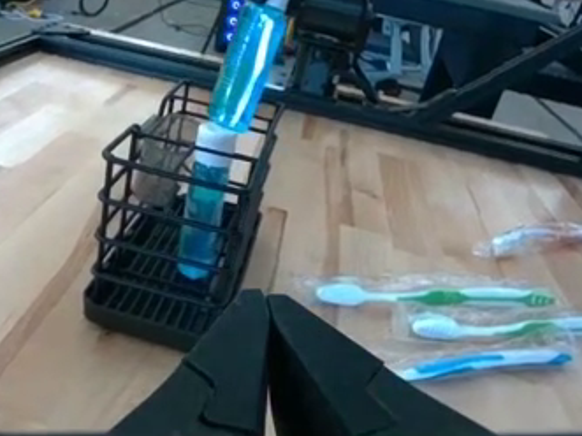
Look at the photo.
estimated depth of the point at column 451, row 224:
56.5 cm
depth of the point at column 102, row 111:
60.7 cm
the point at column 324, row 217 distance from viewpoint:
51.2 cm
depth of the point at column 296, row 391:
8.0 cm
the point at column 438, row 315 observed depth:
42.8 cm
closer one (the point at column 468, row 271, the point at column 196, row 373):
the point at column 196, row 373
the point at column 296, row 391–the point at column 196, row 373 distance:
1.6 cm
